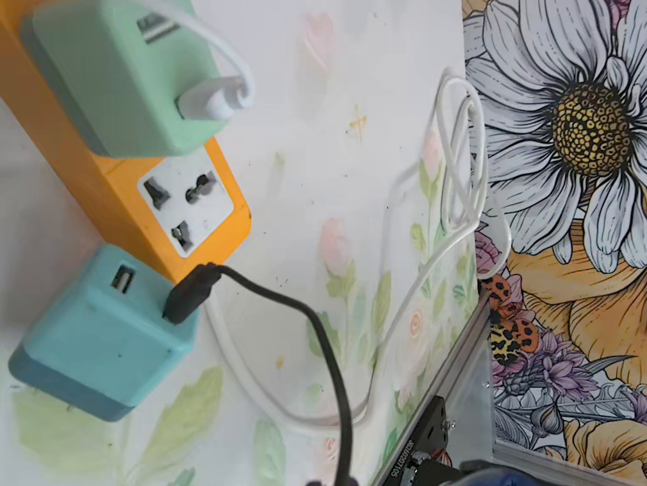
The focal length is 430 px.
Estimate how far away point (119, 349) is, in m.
0.142
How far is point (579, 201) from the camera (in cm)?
54.0
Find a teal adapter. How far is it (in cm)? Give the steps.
Pixel: (101, 347)
Endpoints: (58, 299), (155, 385)
Size in pixels = sqrt((155 - 58)^2 + (385 - 299)^2) = 130 px
Physical size: about 4.1 cm
Depth = focal length * physical size / size in pixels = 430 * 4.1 / 130 = 13.6 cm
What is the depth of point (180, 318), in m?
0.148
